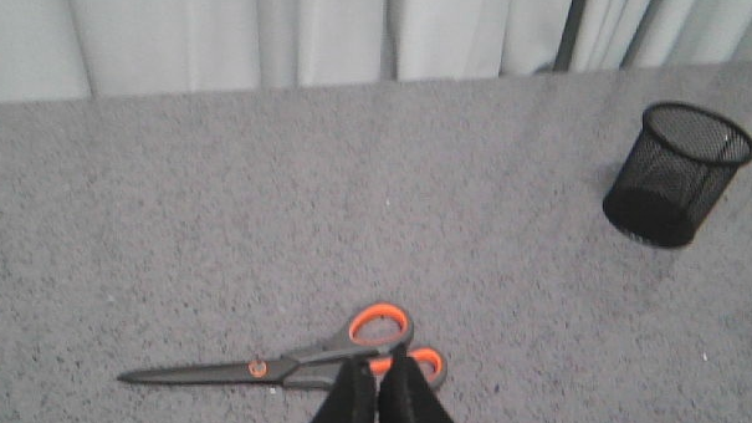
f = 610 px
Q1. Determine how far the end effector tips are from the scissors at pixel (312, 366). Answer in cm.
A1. I'd put it at 27.5 cm.

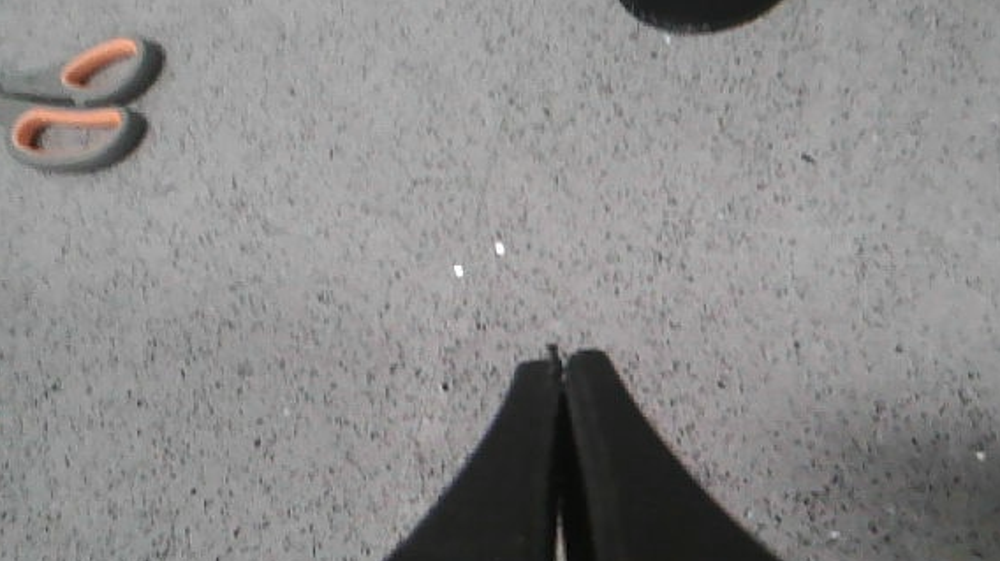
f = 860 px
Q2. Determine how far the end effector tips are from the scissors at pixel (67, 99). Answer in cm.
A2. I'd put it at 41.1 cm.

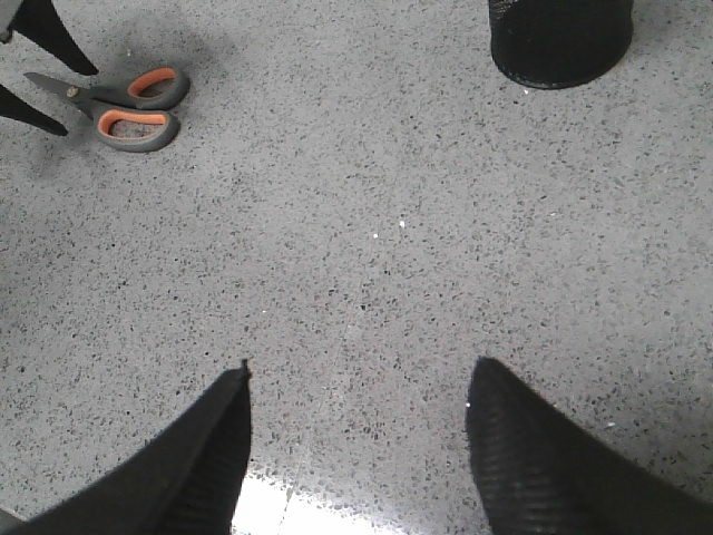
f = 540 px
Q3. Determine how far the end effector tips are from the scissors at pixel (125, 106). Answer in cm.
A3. I'd put it at 40.2 cm.

